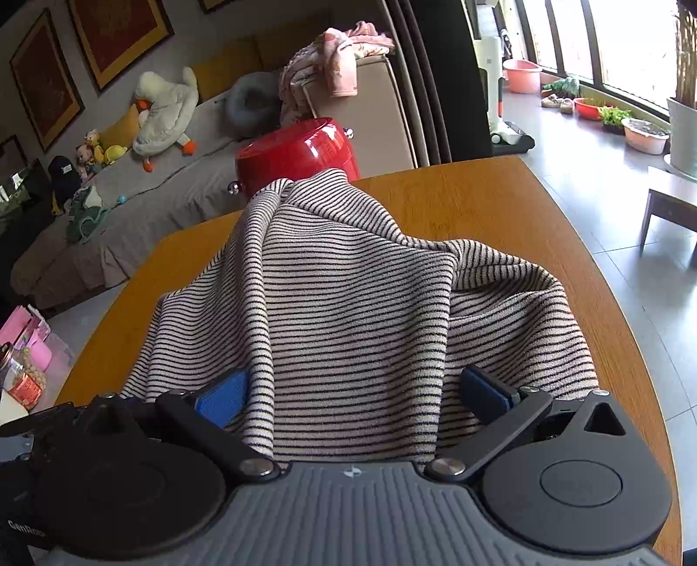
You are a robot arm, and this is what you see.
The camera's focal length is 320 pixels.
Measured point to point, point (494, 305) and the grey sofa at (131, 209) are 1562 millimeters apart.
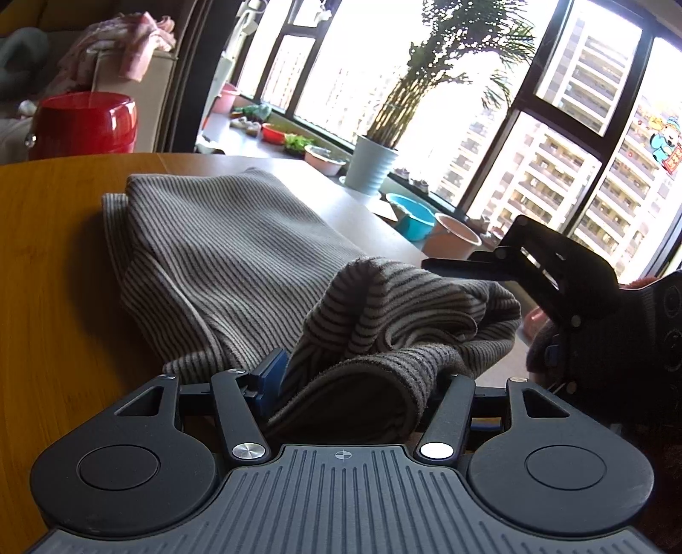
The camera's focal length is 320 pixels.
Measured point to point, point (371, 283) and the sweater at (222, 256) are 106 millimeters apart.
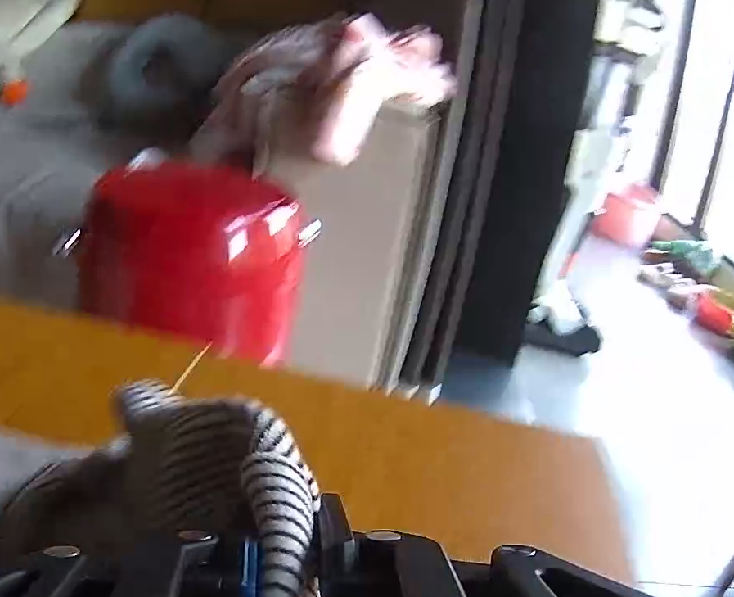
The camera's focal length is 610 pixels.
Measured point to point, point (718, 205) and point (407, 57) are 2826 millimeters apart.
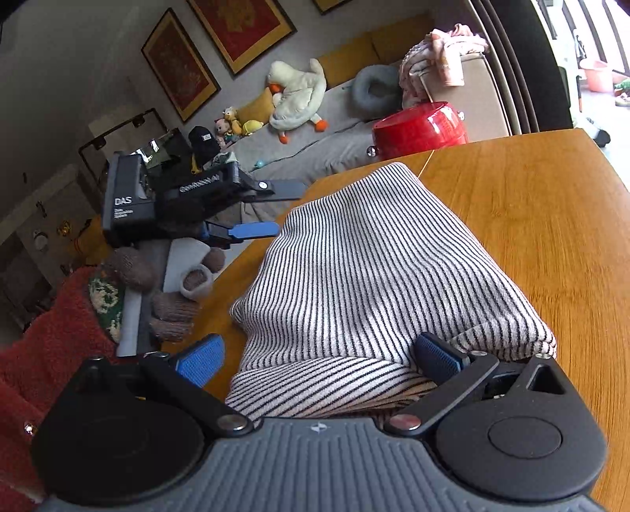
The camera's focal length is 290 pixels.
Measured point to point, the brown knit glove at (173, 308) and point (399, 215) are 210 millimeters apart.
